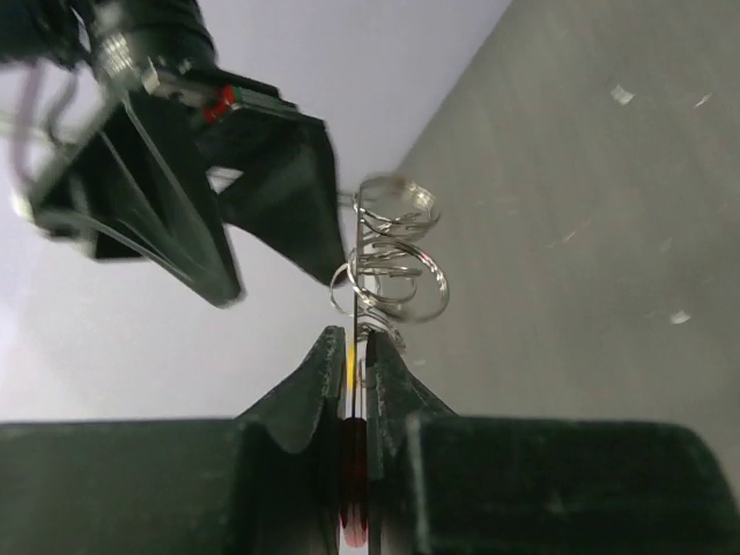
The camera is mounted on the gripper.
Say which is nearer to the lens: pixel (x=486, y=59) or pixel (x=554, y=308).
Answer:
pixel (x=554, y=308)
distance from camera to pixel (x=548, y=383)? No need to be exact. Spell it out.
Answer:
twenty-one inches
Tell me the distance between the camera and pixel (x=539, y=147). No need to be exact. Spell it out.
Answer:
twenty-four inches
Distance, pixel (x=250, y=313) to pixel (x=554, y=308)? No need to be exact. Spell it out.
Answer:
twenty inches
Depth to pixel (x=250, y=313), please. No need to be exact. Spell it out.
Answer:
thirty-four inches
How far is pixel (x=606, y=153) to pixel (x=539, y=147)? No need to be exact. Spell it out.
Answer:
four inches
Please estimate how far pixel (x=486, y=59) lies from pixel (x=532, y=110). No need to be exact. Spell it out.
Answer:
six inches
